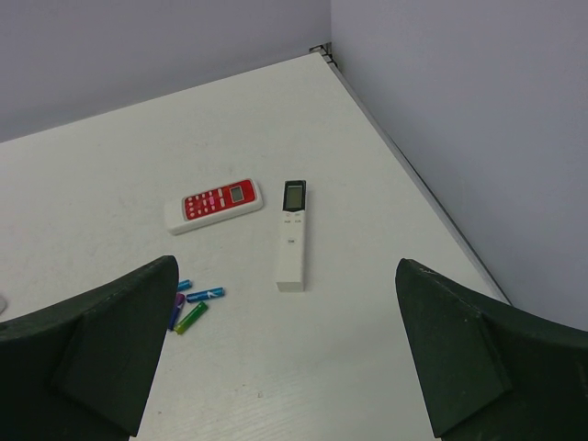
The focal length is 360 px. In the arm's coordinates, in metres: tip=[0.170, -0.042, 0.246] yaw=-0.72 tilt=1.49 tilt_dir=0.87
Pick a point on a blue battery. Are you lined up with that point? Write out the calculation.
Blue battery: pixel (215, 293)
Going straight down, the gripper lands at: (320, 387)
Error right in the image ≈ -0.117 m
Error up in the image ≈ 0.101 m
Image right, in the arm's axes = (cos(yaw), sin(yaw)) = (cos(-0.72), sin(-0.72)) = (0.752, -0.659)
Image up, in the arm's axes = (-sin(yaw), cos(yaw)) = (0.659, 0.752)
Move = error right * image right + error up * image up = -0.117 * (0.752, -0.659) + 0.101 * (0.659, 0.752) = (-0.021, 0.153) m
New position = tip + move = (0.170, -0.042) + (-0.021, 0.153) = (0.149, 0.111) m
Distance to move = sqrt((-0.021)^2 + 0.153^2) = 0.154 m
Lined up (within 0.02 m)? 0.154 >= 0.02, so no
